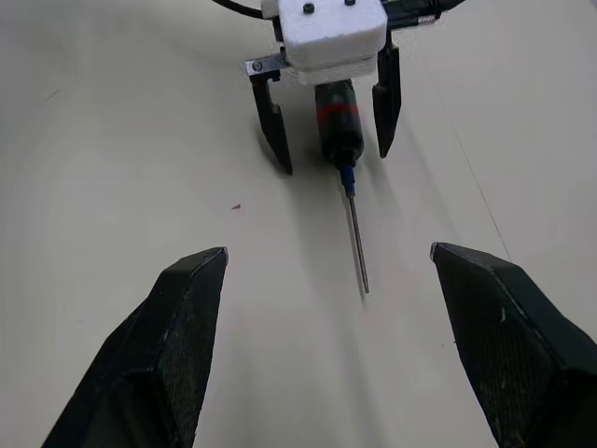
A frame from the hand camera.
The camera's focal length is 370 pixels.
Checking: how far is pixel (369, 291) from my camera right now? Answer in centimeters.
25.6
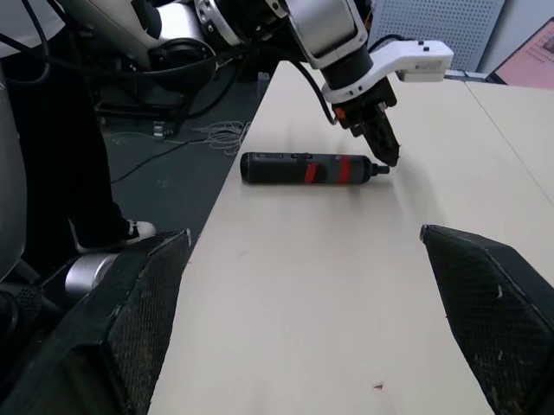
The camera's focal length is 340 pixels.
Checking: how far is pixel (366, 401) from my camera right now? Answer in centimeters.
22.0
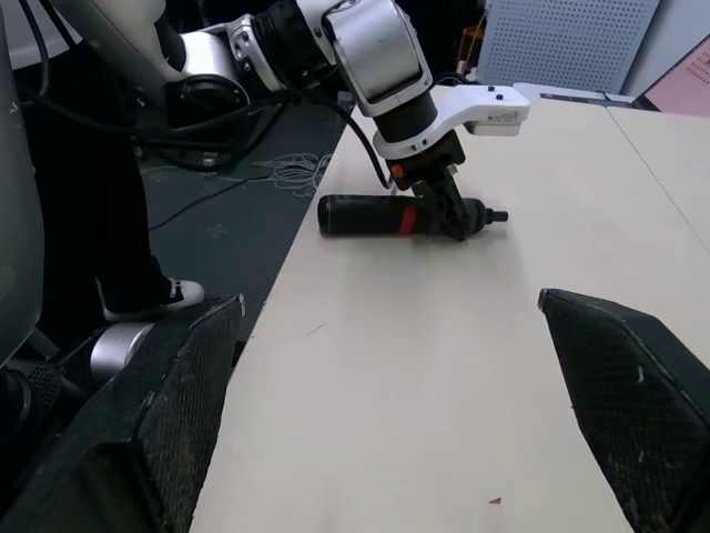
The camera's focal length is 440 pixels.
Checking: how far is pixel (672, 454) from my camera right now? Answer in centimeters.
6.1
